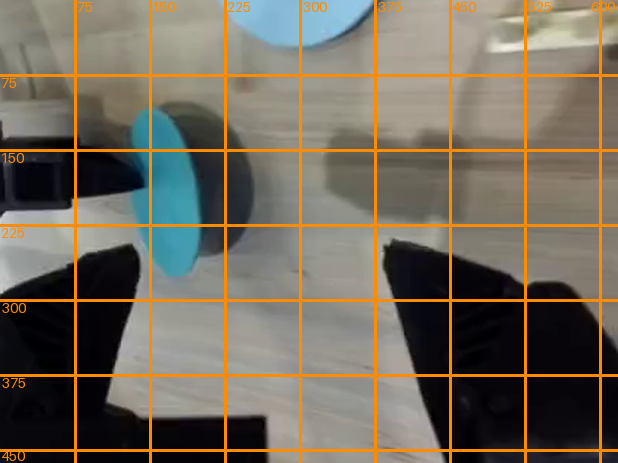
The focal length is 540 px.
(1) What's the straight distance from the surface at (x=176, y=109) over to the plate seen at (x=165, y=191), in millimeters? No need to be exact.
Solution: 58 mm
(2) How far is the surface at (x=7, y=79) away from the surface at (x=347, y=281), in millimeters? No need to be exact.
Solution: 326 mm
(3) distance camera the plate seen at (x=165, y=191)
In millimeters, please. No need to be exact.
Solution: 359 mm
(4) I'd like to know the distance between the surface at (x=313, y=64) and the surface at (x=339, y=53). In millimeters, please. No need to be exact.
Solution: 17 mm
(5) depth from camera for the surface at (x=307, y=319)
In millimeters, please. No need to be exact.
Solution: 376 mm
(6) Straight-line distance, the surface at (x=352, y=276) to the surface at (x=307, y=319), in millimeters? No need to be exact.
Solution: 50 mm
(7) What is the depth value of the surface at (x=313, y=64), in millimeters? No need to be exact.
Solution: 316 mm
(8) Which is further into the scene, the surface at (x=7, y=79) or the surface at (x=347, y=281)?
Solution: the surface at (x=7, y=79)
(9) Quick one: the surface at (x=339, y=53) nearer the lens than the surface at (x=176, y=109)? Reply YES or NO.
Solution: YES
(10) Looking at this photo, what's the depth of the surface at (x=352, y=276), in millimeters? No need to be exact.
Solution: 351 mm
